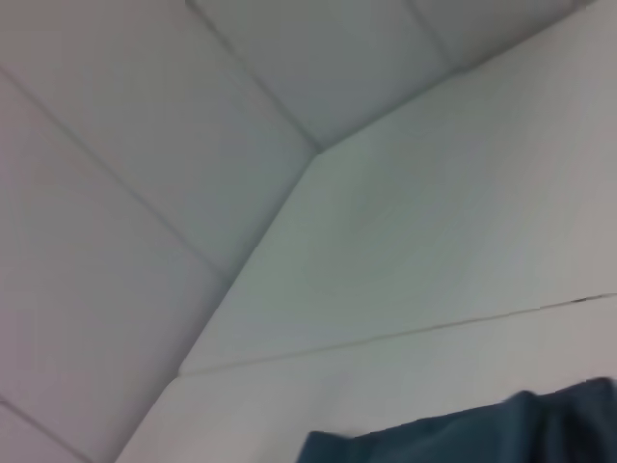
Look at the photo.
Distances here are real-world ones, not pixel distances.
The Euclidean distance from the spot at (413,148) to the spot at (194,109) measures 44 cm.
The Euclidean distance from the spot at (323,365) to the spot at (91,347) measures 46 cm.
The Euclidean distance from the spot at (319,137) to the spot at (122,255) measures 49 cm.
From where the picture was taken, the spot at (413,148) is about 92 cm away.
The offset in depth of the spot at (319,137) relative to the spot at (122,255) is 26 cm.
